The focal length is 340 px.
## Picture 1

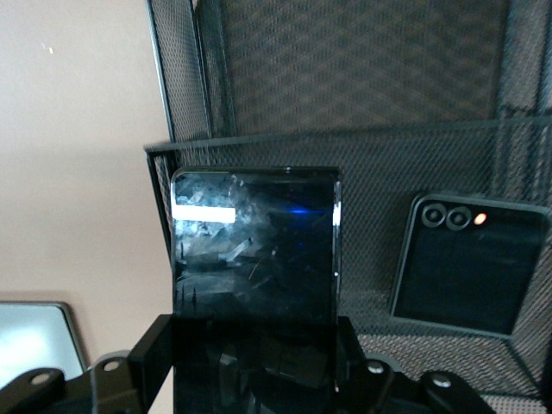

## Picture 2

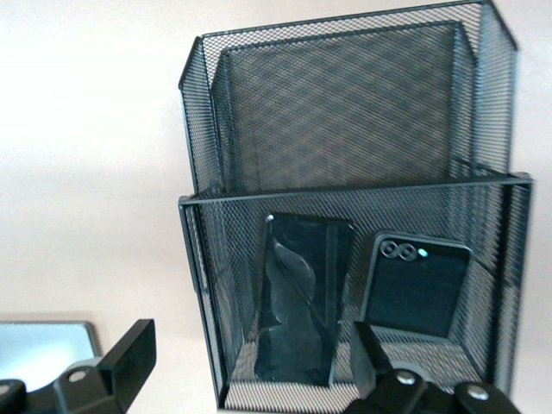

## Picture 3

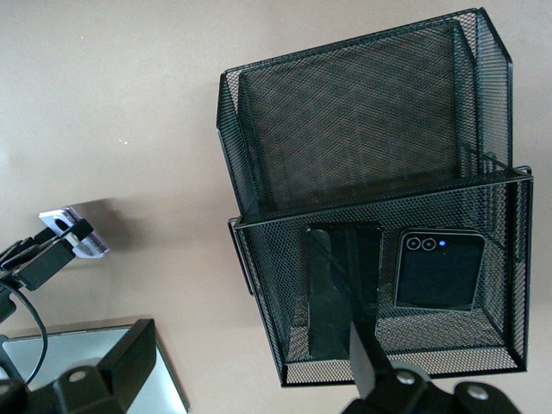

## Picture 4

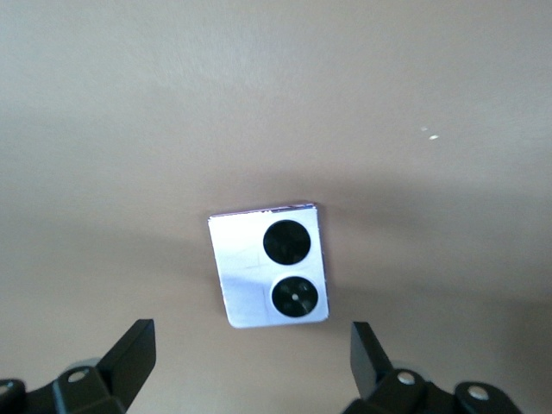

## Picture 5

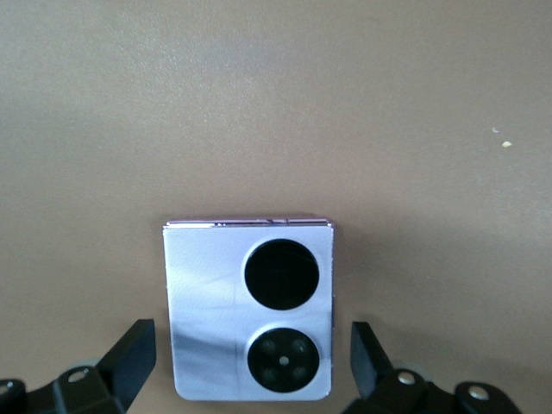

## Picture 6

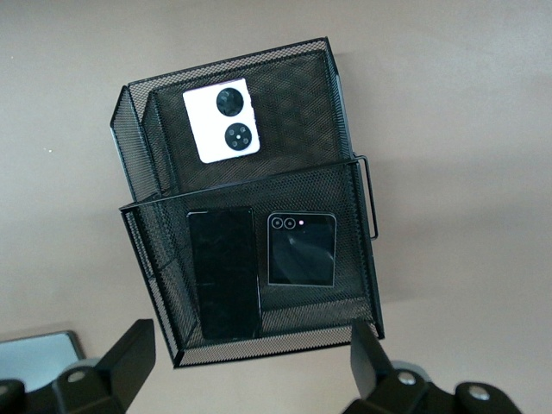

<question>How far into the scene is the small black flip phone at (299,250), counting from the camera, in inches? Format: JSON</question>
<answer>{"answer_in": 13.9}</answer>
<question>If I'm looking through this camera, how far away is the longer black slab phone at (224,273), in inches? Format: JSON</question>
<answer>{"answer_in": 14.7}</answer>
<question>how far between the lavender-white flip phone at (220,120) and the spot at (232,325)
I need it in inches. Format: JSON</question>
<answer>{"answer_in": 10.4}</answer>
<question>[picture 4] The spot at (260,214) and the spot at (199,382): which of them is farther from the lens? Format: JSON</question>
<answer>{"answer": "spot at (199,382)"}</answer>
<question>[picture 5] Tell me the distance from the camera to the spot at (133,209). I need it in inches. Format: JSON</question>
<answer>{"answer_in": 6.3}</answer>
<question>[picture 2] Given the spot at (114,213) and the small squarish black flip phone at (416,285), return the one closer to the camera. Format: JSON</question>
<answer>{"answer": "small squarish black flip phone at (416,285)"}</answer>
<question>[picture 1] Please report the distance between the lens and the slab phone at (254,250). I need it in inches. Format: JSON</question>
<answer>{"answer_in": 5.4}</answer>
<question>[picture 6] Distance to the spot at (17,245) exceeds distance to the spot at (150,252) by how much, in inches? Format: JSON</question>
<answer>{"answer_in": 6.2}</answer>
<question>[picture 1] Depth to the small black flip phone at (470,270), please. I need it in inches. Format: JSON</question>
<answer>{"answer_in": 7.5}</answer>
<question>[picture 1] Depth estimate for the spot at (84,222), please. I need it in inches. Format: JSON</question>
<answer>{"answer_in": 15.3}</answer>
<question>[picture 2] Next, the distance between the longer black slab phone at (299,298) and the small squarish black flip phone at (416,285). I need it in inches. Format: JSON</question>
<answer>{"answer_in": 3.7}</answer>
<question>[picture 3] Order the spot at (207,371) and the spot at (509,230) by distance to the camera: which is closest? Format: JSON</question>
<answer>{"answer": "spot at (509,230)"}</answer>
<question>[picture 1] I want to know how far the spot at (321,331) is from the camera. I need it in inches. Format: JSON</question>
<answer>{"answer_in": 5.4}</answer>
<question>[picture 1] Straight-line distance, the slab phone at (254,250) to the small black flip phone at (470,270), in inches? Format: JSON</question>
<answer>{"answer_in": 5.2}</answer>
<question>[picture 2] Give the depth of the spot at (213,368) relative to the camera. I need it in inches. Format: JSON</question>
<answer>{"answer_in": 11.7}</answer>
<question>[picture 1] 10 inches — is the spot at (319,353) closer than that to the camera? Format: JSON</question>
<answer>{"answer": true}</answer>
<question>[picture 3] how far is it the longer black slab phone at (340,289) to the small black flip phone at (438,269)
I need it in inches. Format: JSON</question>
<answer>{"answer_in": 3.6}</answer>
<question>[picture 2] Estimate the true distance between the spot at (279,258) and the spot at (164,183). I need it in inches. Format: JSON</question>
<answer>{"answer_in": 8.5}</answer>
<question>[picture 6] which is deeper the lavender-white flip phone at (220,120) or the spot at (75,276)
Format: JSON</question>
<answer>{"answer": "spot at (75,276)"}</answer>
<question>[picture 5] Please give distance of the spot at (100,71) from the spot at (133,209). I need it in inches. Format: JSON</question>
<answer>{"answer_in": 2.6}</answer>
